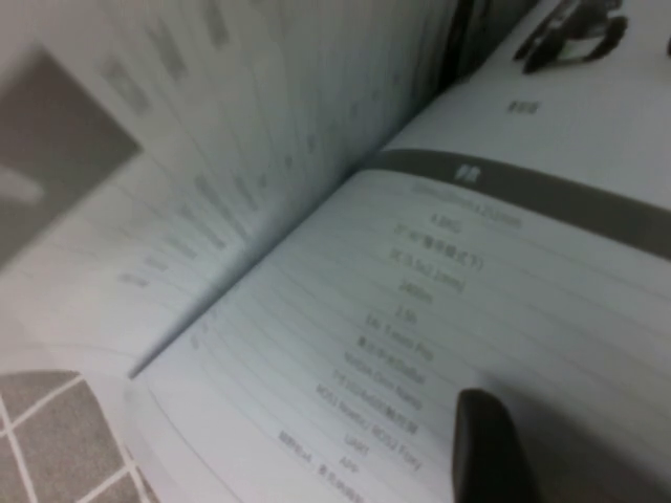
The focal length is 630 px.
Looking at the surface at (30, 474) and the surface at (505, 393), the camera sits closer to the surface at (505, 393).
Checking the surface at (516, 479) against the surface at (22, 434), the one with less depth is the surface at (516, 479).
Of the pair the surface at (543, 481) and the surface at (103, 419), the one farther out is the surface at (103, 419).
The segment joining the surface at (30, 474) and the surface at (103, 419) has a length of 0.034 meters.
Between the surface at (22, 434) and the surface at (543, 481), the distance is 0.212 meters.
